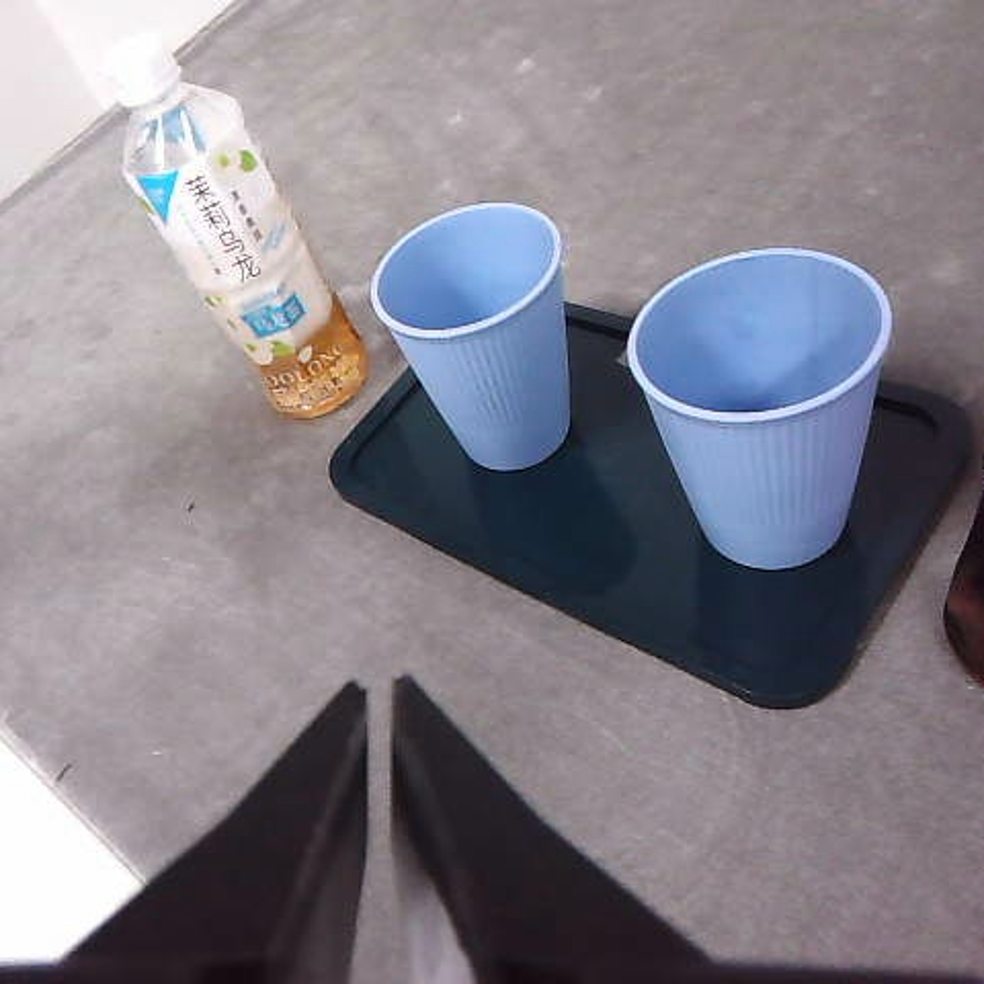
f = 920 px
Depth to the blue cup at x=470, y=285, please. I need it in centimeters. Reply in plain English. The blue cup at x=470, y=285 appears at a camera distance of 43.5 centimeters.
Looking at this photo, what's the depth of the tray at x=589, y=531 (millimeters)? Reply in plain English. From the lens, the tray at x=589, y=531 is about 420 millimeters away.
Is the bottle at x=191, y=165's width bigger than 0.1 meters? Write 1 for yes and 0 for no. 0
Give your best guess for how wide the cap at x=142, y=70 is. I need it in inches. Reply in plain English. Side to side, the width of the cap at x=142, y=70 is about 1.0 inches.
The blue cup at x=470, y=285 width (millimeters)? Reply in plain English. The breadth of the blue cup at x=470, y=285 is about 73 millimeters.
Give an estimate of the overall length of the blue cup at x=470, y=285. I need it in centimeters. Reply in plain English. Judging from the image, the blue cup at x=470, y=285 is about 12.3 centimeters long.
